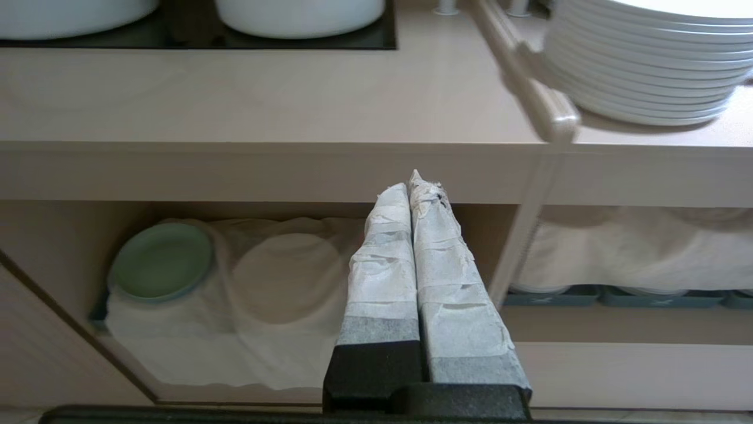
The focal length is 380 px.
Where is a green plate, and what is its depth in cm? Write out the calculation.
Location: (163, 259)
Edges: (140, 300), (186, 224)
Size in pixels = √((186 − 140)² + (300 − 224)²) = 89 px
Actual size ≈ 19.3 cm
Distance from the camera = focal length × actual size ÷ size in pixels = 380 × 19.3 ÷ 89 = 82.4 cm
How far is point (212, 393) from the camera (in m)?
0.964
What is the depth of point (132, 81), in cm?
52.7
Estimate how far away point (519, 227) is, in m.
0.543
